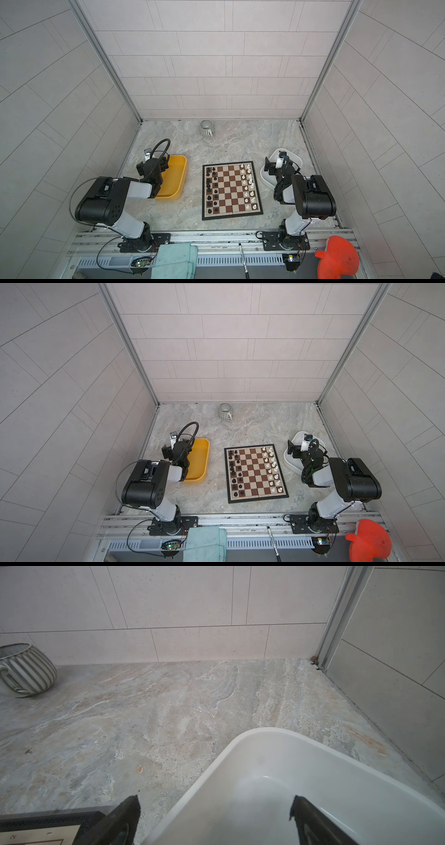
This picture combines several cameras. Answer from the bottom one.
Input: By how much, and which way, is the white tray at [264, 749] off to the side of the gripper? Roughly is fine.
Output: Right: 54 mm
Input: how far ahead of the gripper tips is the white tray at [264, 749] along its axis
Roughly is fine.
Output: 67 mm
